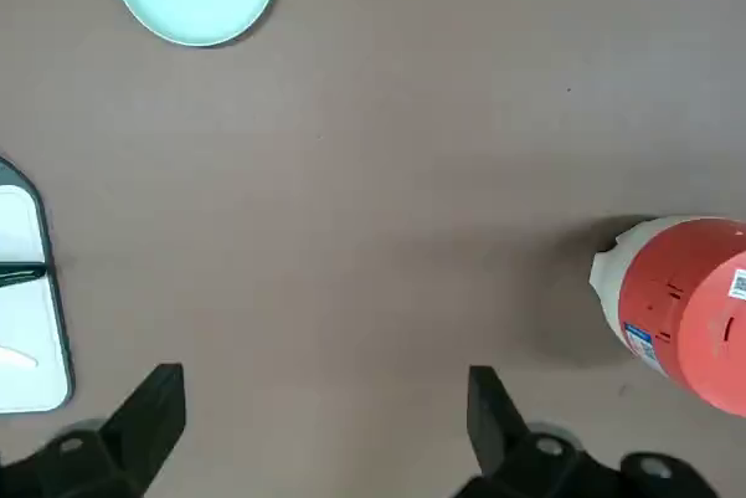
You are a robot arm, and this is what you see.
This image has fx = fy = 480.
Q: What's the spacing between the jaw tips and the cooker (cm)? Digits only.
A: 41.3
